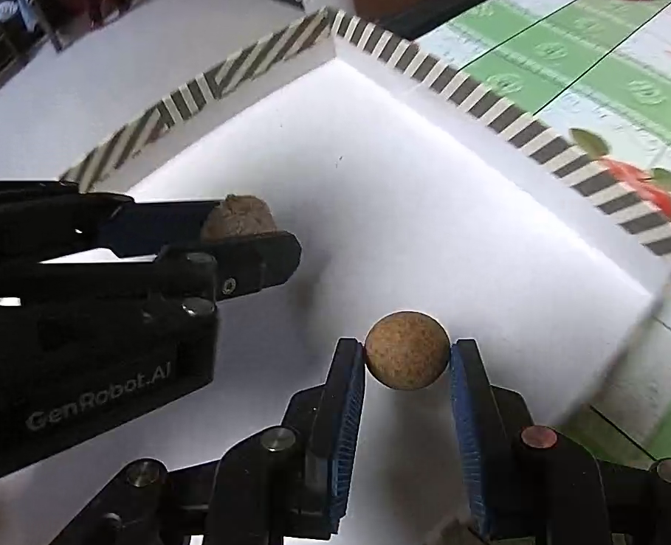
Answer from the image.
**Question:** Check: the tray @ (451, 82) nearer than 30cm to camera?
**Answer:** yes

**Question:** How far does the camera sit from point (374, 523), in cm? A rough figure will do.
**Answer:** 13cm

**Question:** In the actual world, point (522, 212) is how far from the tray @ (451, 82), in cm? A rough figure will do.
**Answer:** 7cm

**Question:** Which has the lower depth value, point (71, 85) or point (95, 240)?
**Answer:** point (95, 240)

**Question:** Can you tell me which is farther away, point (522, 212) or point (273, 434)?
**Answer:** point (522, 212)

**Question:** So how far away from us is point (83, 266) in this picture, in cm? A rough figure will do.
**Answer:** 9cm

